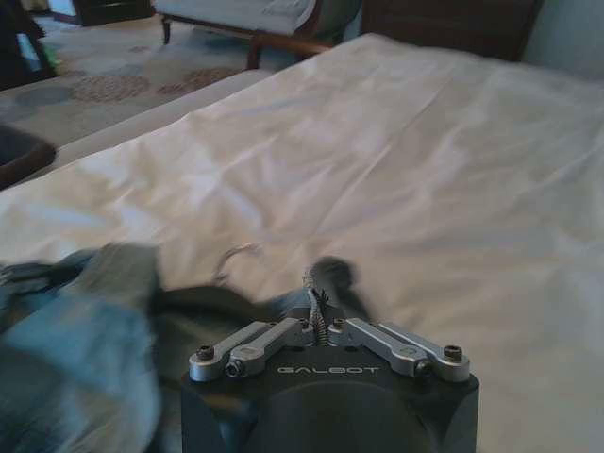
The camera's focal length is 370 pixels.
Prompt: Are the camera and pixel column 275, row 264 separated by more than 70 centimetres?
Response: No

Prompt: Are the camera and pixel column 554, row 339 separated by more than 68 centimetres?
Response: No

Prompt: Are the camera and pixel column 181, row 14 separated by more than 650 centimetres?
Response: No

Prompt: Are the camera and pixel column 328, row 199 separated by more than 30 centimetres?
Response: Yes

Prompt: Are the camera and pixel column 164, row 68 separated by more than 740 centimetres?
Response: No

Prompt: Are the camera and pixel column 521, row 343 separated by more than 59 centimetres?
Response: No

